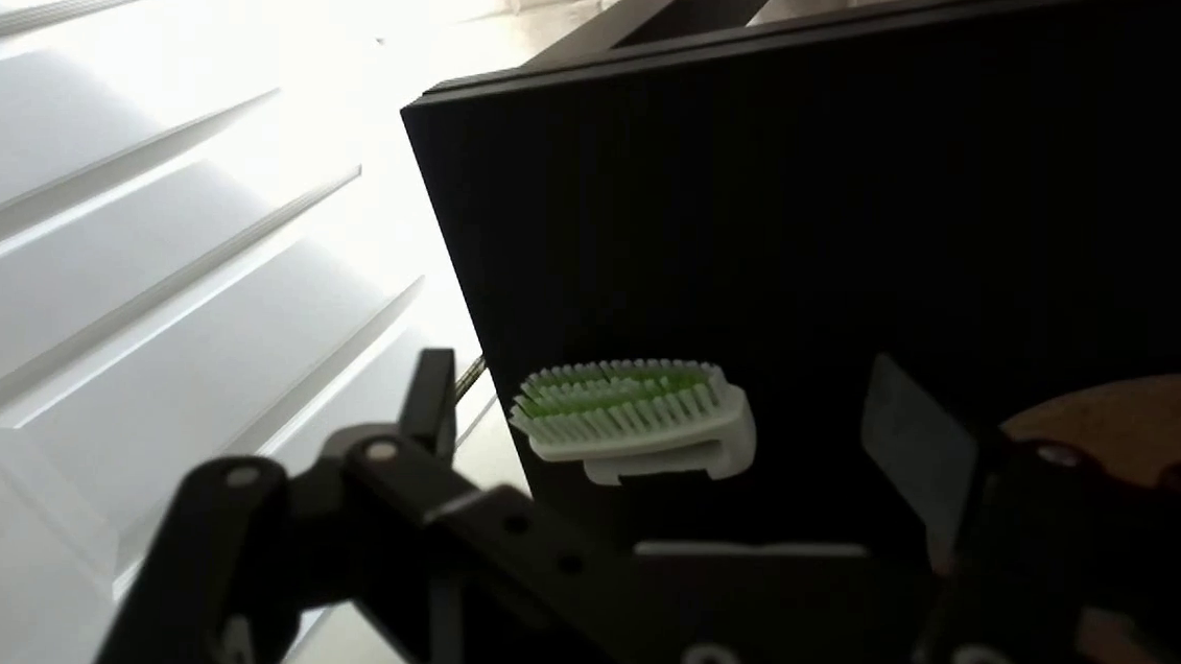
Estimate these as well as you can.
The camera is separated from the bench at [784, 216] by 27.8 cm.
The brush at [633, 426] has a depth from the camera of 32.8 cm.
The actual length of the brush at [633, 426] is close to 10.3 cm.
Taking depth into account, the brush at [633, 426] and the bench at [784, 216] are 10.9 cm apart.
